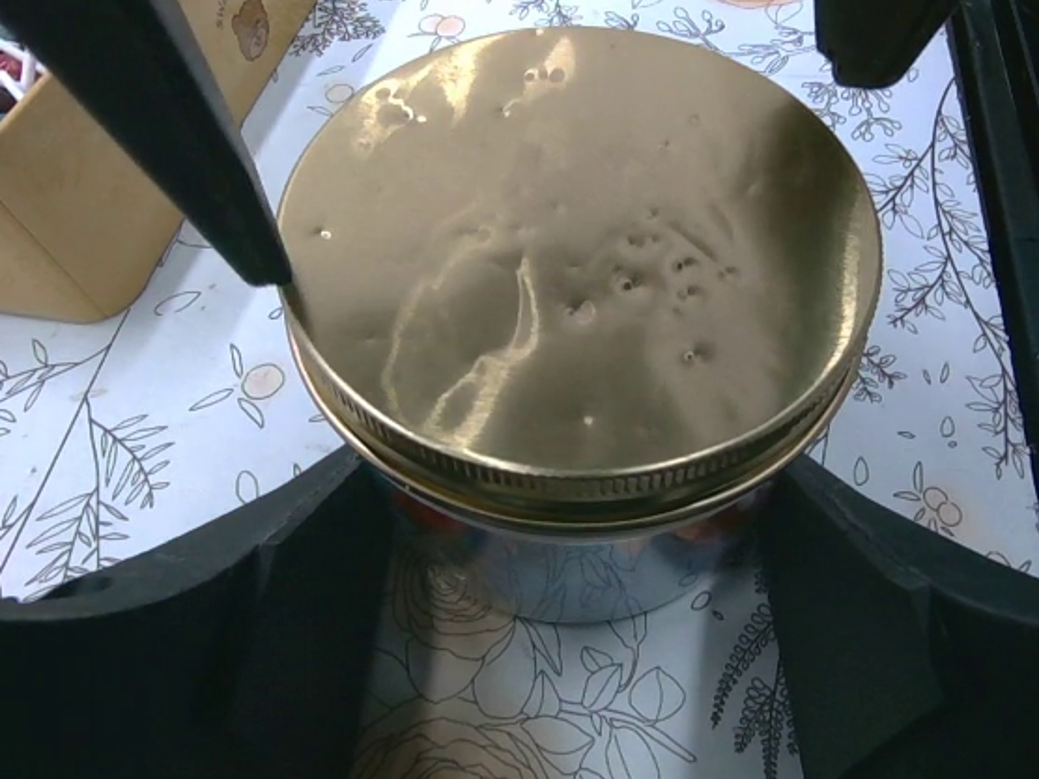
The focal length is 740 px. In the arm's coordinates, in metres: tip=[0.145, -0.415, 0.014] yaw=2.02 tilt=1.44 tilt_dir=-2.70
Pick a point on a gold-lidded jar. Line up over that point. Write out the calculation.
Gold-lidded jar: at (583, 249)
Where the gripper would land: (576, 452)
Error right in the picture ≈ 0.000 m
Error up in the picture ≈ -0.001 m
Picture right, in the arm's axes = (cos(yaw), sin(yaw)) = (cos(2.02), sin(2.02)) = (-0.434, 0.901)
Picture up, in the arm's axes = (-sin(yaw), cos(yaw)) = (-0.901, -0.434)
Move = error right × picture right + error up × picture up = 0.000 × (-0.434, 0.901) + (-0.001) × (-0.901, -0.434) = (0.001, 0.000) m
New position = tip + move = (0.145, -0.415) + (0.001, 0.000) = (0.146, -0.415) m
Distance to move = √(0.001² + 0.000²) = 0.001 m
Lined up to begin with (within 0.02 m)? 0.001 < 0.02, so yes
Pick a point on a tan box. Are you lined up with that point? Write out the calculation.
Tan box: at (88, 226)
Where the gripper would land: (576, 452)
Error right in the picture ≈ -0.107 m
Error up in the picture ≈ 0.044 m
Picture right, in the arm's axes = (cos(yaw), sin(yaw)) = (cos(2.02), sin(2.02)) = (-0.434, 0.901)
Picture up, in the arm's axes = (-sin(yaw), cos(yaw)) = (-0.901, -0.434)
Move = error right × picture right + error up × picture up = -0.107 × (-0.434, 0.901) + 0.044 × (-0.901, -0.434) = (0.007, -0.116) m
New position = tip + move = (0.145, -0.415) + (0.007, -0.116) = (0.152, -0.531) m
Distance to move = √(0.007² + (-0.116)²) = 0.116 m
Lined up (within 0.02 m)? 0.116 ≥ 0.02, so no
